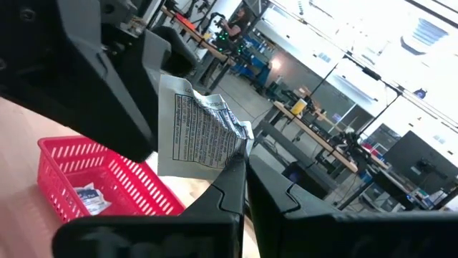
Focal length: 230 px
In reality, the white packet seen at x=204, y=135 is 4.3 cm wide.
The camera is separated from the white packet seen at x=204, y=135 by 10.7 cm.
